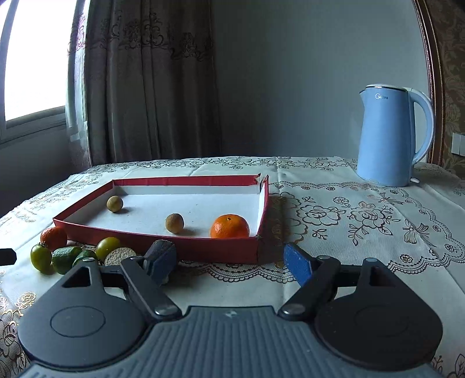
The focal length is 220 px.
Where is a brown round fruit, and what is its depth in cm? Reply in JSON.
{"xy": [175, 222], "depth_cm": 27.6}
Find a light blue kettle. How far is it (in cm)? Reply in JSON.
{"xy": [388, 156], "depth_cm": 38.5}
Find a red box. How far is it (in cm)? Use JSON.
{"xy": [200, 198], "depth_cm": 38.1}
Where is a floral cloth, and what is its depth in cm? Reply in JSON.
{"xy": [322, 208], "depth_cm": 32.8}
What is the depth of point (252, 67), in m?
1.119
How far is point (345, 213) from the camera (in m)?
0.301
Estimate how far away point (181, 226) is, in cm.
28.2
